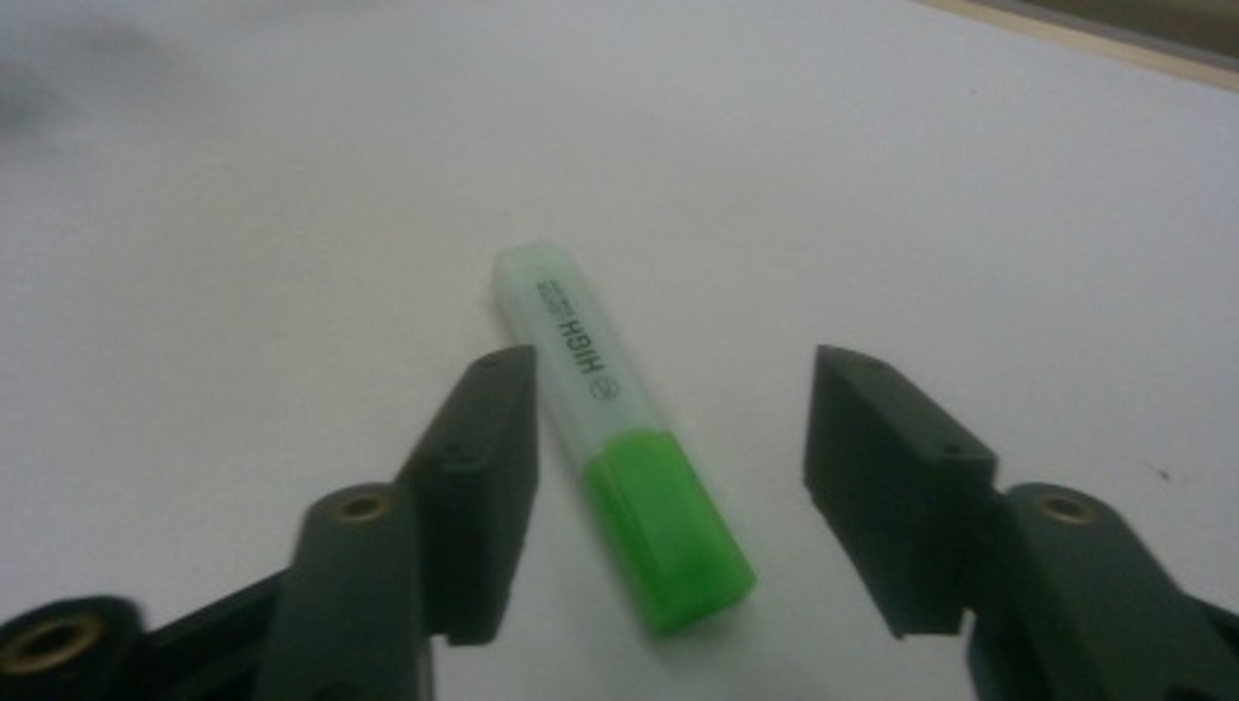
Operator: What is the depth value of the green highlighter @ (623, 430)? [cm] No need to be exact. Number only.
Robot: 16
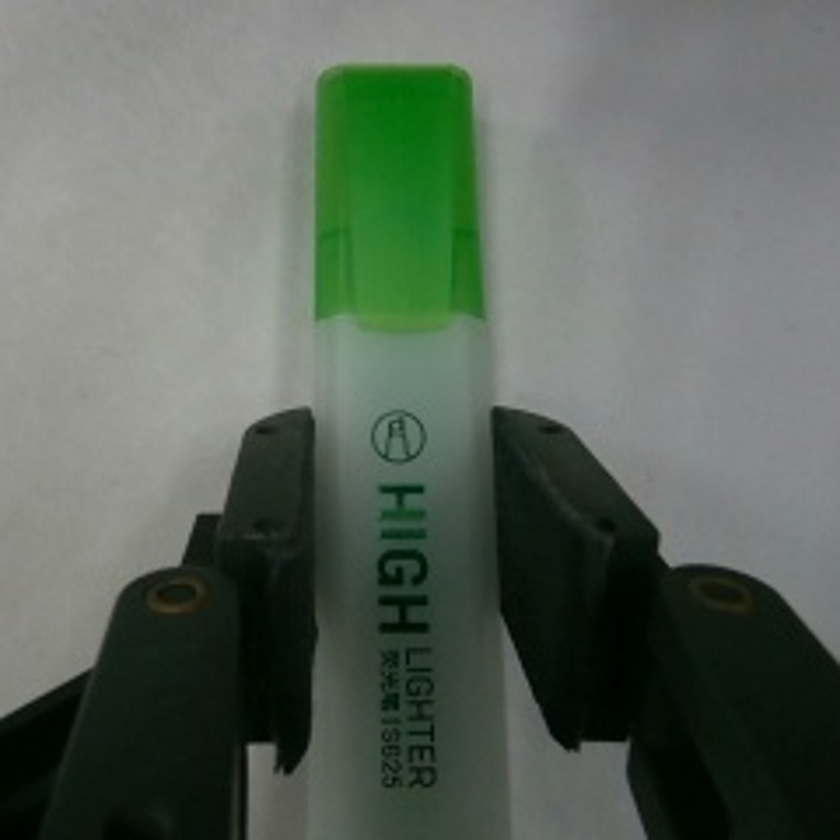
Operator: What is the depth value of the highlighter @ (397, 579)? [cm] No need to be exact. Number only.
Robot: 8
